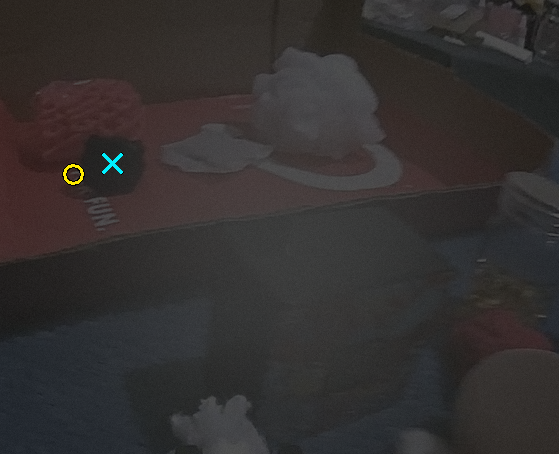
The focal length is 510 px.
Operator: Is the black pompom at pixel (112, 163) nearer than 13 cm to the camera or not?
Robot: Nope
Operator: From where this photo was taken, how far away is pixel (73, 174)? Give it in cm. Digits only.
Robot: 30.6
